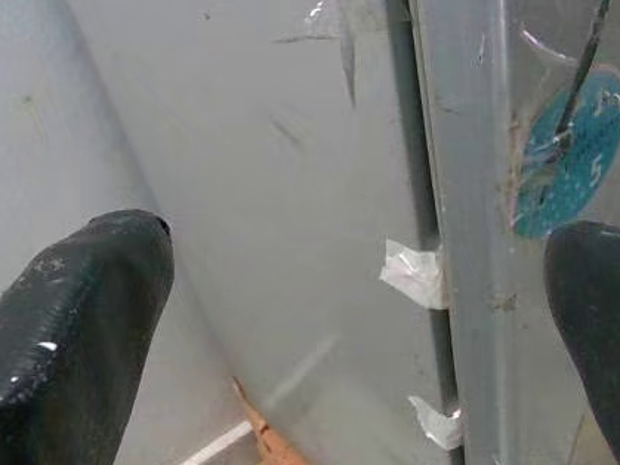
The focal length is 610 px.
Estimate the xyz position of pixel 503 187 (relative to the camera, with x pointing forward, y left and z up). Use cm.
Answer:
(22.2, -7.2, 1.7)

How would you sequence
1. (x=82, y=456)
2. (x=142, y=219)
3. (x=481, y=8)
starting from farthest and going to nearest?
(x=481, y=8) → (x=142, y=219) → (x=82, y=456)

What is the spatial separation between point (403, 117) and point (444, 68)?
0.103ft

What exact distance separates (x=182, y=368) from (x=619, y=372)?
797 millimetres

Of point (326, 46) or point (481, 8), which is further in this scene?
point (326, 46)

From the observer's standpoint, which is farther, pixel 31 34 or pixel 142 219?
pixel 31 34

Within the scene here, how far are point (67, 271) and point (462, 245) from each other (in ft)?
0.65

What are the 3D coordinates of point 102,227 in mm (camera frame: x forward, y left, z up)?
(87, 30, 1)

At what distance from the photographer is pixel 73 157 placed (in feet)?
2.08

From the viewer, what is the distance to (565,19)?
0.672 feet

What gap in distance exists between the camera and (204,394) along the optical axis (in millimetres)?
865

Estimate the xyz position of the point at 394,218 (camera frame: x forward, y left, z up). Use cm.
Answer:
(27.1, -3.8, 0.6)

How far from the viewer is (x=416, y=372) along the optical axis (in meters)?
0.34

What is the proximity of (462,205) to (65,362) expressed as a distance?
191 millimetres

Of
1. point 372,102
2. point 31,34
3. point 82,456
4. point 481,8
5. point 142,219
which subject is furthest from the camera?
point 31,34

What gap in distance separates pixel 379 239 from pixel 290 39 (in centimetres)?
10.3

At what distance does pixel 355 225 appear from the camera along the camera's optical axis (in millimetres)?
305

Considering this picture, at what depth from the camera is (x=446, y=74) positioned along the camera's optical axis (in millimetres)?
203

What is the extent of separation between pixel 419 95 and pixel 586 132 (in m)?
0.08

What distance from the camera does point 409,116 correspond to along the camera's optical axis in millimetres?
227

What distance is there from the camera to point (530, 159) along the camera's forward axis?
0.23 metres

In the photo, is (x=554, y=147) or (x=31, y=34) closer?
(x=554, y=147)

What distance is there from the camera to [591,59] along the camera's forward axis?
0.730 ft
